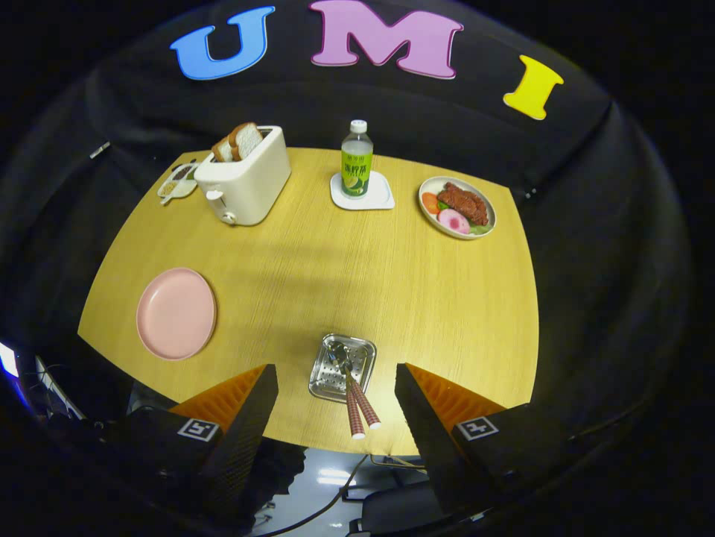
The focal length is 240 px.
The small dish at 175,185 and the bottle at 356,159 differ in depth, and the closer of them is the bottle.
The camera sees the toaster at 243,182 at a depth of thirty-nine centimetres.
The distance between the lens and the surface at 354,147 is forty-one centimetres.
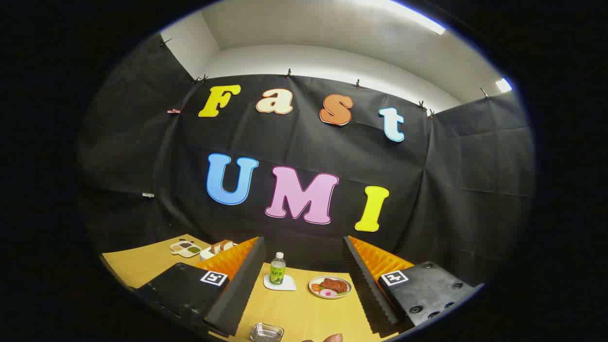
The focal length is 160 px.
The surface at 283,289 and the surface at 202,93 differ in depth, and the closer of them is the surface at 283,289.
The camera sees the surface at 289,275 at a depth of sixty-four centimetres.
The distance between the lens and the surface at 195,151 is ninety centimetres.
